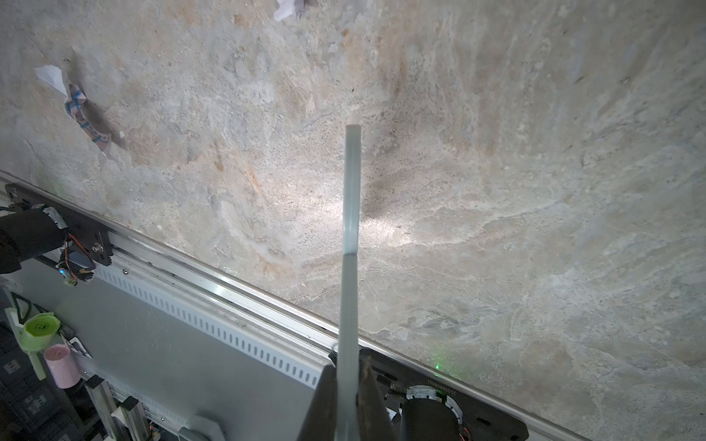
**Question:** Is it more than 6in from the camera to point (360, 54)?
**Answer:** Yes.

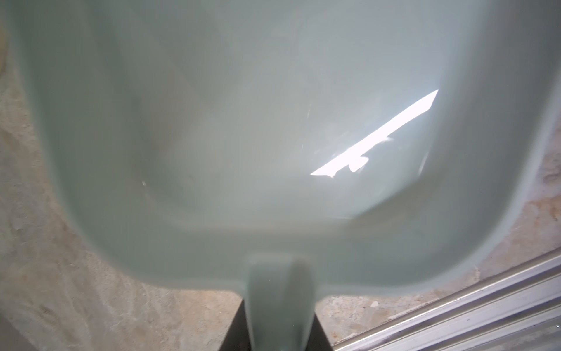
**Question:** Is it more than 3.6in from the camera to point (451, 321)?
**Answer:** Yes.

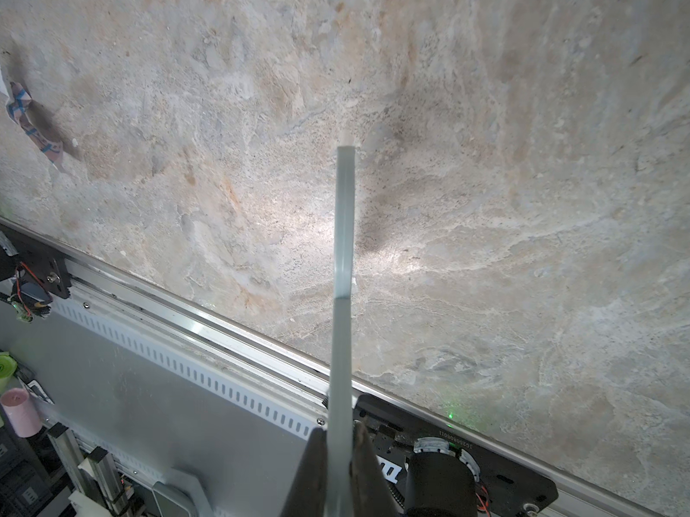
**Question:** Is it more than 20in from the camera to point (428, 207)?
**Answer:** No.

